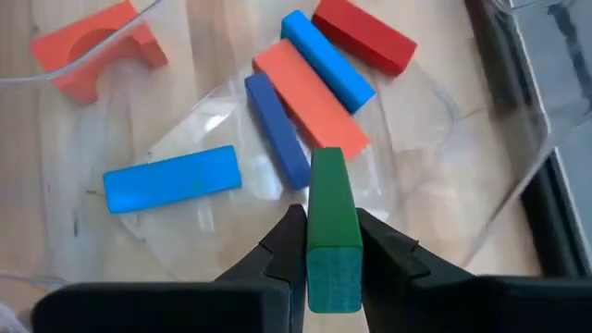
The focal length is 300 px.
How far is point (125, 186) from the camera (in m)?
0.17
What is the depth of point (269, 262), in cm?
6.6
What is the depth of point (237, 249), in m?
0.19
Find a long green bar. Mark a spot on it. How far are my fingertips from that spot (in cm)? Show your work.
Where the fingertips would meet: pixel (330, 219), depth ≈ 10.9 cm
Long green bar: pixel (330, 222), depth ≈ 8.6 cm
Forward = object depth − fingertip depth = 8.6 − 10.9 = -2.3 cm
Right of the fingertips ≈ -0.2 cm
Down from the fingertips ≈ -0.3 cm
Distance = √(forward² + right² + down²) = √((-2.3)² + (-0.2)² + (-0.3)²) = 2.3 cm
